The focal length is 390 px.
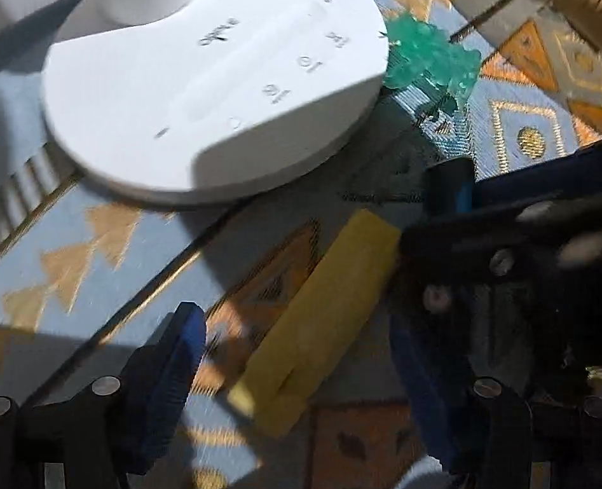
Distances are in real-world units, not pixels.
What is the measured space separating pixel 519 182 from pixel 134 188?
0.437ft

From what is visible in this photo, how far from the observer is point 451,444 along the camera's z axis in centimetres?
6.8

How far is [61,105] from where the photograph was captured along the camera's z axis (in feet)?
0.433

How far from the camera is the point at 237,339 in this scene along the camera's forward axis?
0.130 meters

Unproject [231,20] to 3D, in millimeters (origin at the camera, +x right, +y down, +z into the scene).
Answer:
(-30, -96, 148)

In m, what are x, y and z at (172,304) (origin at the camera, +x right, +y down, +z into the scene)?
(-0.045, 0.022, 0.132)

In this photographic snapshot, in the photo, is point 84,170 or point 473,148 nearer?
point 84,170

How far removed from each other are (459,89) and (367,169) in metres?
0.058

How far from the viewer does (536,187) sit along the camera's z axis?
0.111m

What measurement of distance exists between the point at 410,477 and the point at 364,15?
0.623 feet

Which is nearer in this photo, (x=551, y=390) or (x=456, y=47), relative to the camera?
(x=551, y=390)

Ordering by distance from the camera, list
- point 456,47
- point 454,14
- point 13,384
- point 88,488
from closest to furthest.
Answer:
point 88,488
point 13,384
point 456,47
point 454,14

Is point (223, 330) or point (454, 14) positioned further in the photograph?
point (454, 14)

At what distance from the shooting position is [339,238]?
0.435 ft

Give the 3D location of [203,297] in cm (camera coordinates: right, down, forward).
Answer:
(-3.4, 1.9, 13.3)

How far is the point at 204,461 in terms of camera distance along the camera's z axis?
117mm

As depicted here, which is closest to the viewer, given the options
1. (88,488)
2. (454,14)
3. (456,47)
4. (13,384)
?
(88,488)

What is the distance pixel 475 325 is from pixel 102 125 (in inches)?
6.33

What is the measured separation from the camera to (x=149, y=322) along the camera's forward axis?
130mm

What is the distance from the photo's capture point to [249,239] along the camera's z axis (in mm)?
140

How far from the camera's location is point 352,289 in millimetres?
126

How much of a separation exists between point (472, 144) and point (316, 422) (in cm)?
13.0

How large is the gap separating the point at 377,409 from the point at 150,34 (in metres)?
0.176
